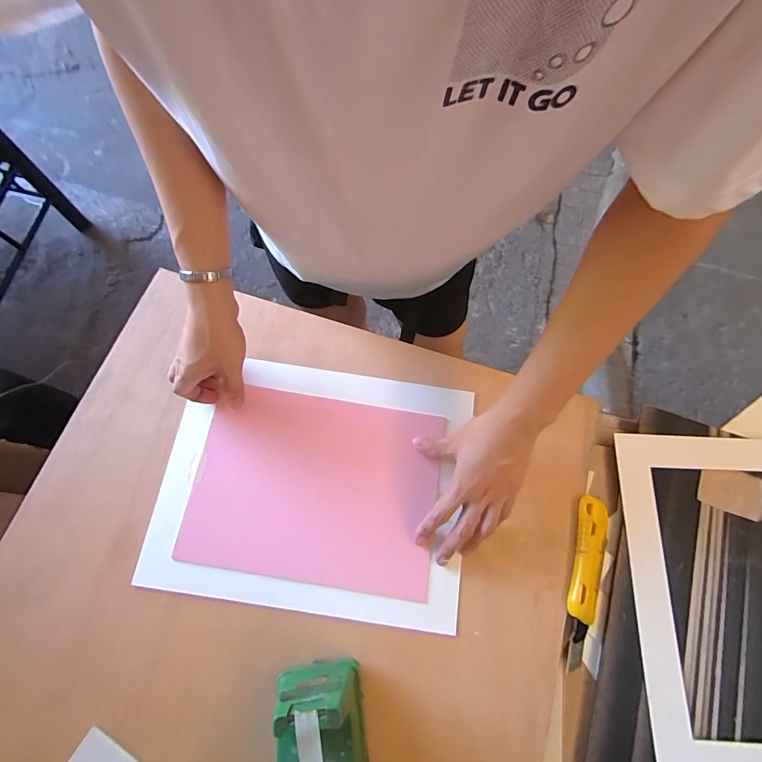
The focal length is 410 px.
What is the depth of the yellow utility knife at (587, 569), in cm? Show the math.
Edge pixels: (595, 497), (577, 643)
Physical size across the line of sight: about 15.9 cm
Apparent size = sqrt((595 - 577)^2 + (643 - 497)^2) = 147 px
Depth = focal length * physical size / apparent size = 410 * 15.9 / 147 = 44.3 cm
